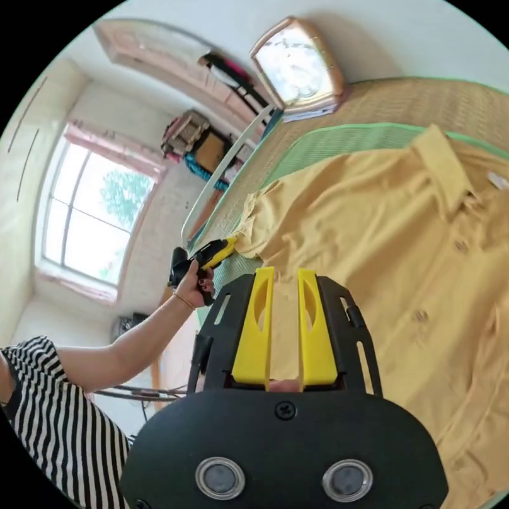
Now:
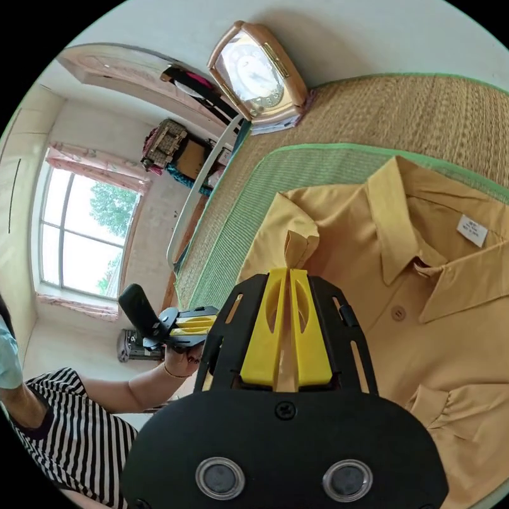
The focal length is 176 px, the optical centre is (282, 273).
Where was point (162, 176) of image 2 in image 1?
[179, 165]
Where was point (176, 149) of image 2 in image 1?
[197, 139]
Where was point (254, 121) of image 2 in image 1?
[287, 110]
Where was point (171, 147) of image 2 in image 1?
[192, 136]
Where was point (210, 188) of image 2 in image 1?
[225, 182]
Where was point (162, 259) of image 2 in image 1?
[167, 248]
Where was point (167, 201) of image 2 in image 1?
[181, 191]
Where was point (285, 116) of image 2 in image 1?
[321, 105]
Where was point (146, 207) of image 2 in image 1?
[158, 195]
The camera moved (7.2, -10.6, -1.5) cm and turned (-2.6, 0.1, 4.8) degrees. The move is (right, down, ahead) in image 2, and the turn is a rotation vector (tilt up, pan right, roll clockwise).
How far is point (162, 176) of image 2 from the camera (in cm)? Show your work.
Match in image 1: (179, 165)
Lens distortion: too large to triangulate
Estimated depth ≈ 178.3 cm
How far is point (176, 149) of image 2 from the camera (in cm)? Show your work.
Match in image 1: (197, 139)
Lens distortion: too large to triangulate
Estimated depth ≈ 125.5 cm
